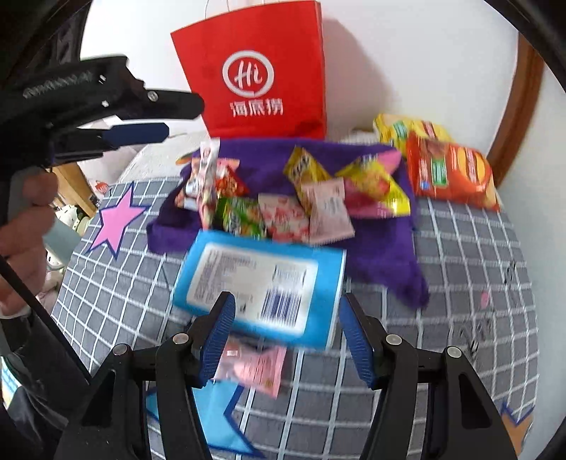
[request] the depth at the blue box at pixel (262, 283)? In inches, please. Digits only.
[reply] 7.3
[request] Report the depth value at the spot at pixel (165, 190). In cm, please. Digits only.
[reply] 35.6
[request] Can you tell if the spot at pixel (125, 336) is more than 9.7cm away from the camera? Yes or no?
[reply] Yes.
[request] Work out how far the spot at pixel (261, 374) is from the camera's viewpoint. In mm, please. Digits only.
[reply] 179
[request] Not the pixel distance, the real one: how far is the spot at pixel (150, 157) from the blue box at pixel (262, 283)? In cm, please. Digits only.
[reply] 49.1
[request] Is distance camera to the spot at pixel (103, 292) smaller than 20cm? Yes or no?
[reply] No.
